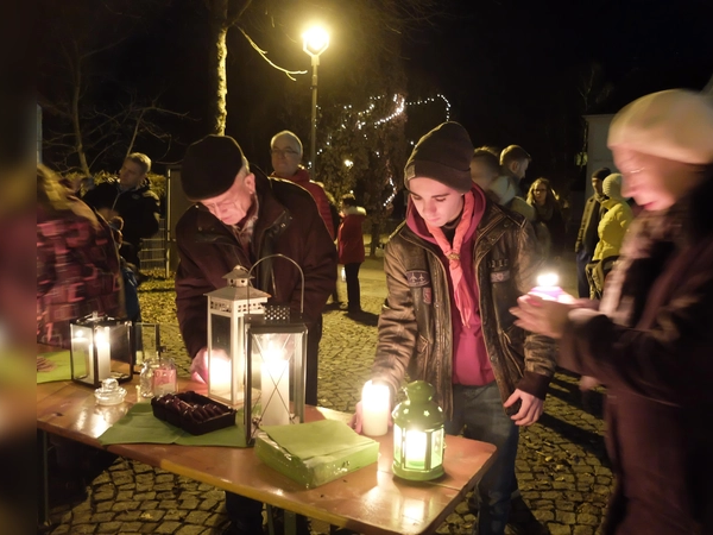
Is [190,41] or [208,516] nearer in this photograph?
[208,516]

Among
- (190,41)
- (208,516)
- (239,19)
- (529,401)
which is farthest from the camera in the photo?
(190,41)

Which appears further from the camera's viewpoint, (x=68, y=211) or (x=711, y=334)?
(x=68, y=211)

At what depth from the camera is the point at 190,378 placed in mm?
2982

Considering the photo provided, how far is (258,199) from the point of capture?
3.07m

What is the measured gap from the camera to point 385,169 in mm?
19418

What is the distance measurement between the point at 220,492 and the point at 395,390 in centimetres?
195

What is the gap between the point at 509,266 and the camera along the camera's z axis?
254 centimetres

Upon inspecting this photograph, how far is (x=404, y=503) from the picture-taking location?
1779mm

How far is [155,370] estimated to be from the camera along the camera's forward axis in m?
2.74

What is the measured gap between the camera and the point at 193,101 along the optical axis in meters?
21.9

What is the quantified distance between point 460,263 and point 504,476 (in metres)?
0.94

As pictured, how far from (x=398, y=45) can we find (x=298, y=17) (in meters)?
3.08

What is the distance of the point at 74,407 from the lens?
261 centimetres

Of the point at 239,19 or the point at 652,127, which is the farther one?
the point at 239,19

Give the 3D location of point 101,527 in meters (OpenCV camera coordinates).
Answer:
(-1.38, 1.41, 3.52)

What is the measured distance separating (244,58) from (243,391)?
55.3 ft

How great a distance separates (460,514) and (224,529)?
133cm

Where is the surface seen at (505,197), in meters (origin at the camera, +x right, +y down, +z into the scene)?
(1.30, -0.61, 5.44)

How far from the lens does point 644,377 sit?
1.43m

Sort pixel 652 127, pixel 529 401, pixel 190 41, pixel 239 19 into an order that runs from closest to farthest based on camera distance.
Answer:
pixel 652 127 < pixel 529 401 < pixel 239 19 < pixel 190 41

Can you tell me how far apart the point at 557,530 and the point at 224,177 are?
2593 millimetres

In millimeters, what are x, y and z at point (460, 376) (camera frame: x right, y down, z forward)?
(446, 466, 2681)
